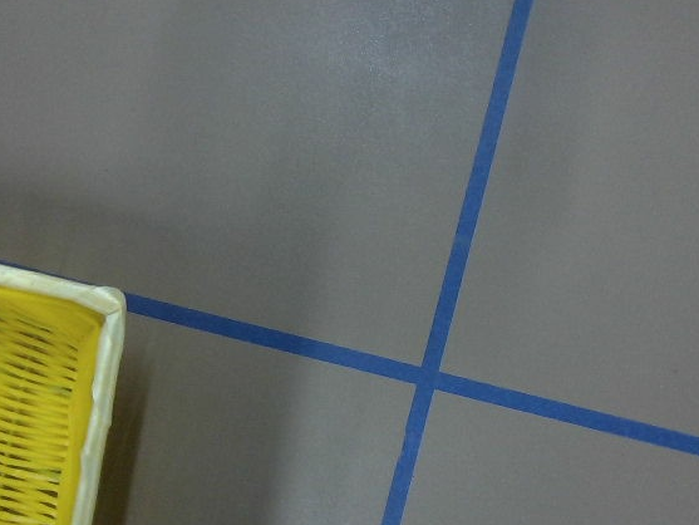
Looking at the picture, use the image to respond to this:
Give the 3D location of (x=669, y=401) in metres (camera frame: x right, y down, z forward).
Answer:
(0.179, 0.077, 0.324)

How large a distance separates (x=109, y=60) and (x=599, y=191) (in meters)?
0.284

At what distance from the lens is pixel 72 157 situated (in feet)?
1.048

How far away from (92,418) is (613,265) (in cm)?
27.5

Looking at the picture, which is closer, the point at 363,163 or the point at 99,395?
the point at 99,395

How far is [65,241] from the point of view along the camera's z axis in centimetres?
31.8

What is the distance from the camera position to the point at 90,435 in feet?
0.786

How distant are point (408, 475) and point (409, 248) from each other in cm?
12.5

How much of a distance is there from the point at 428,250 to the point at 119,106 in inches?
7.48

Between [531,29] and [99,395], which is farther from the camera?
[531,29]

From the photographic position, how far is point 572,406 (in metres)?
0.324

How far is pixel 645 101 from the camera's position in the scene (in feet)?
1.075

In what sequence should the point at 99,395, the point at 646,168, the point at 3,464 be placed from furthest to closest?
the point at 646,168 → the point at 3,464 → the point at 99,395

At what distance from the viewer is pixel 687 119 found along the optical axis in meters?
0.328

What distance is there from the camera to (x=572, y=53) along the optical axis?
32.7cm

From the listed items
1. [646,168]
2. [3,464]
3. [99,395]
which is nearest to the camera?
[99,395]

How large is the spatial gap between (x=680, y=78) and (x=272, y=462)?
315mm

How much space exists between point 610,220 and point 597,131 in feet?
0.167

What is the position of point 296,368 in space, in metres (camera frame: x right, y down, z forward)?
(-0.029, 0.058, 0.319)

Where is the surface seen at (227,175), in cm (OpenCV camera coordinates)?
(-6.8, -4.9, 32.1)

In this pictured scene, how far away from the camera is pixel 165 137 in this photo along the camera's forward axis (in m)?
0.321

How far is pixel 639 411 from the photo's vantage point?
324mm

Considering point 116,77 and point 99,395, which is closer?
point 99,395
